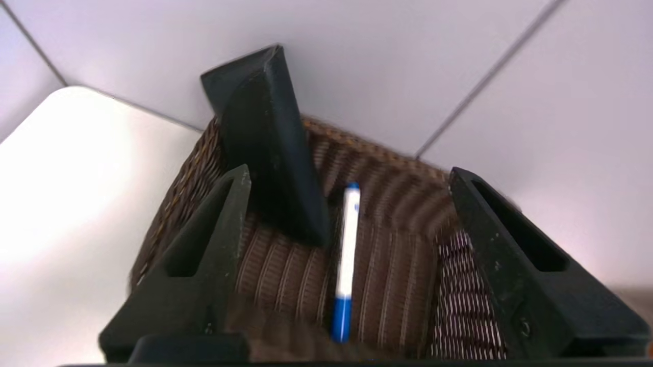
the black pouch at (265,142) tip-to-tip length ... 16.0cm
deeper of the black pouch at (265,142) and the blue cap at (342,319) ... the blue cap
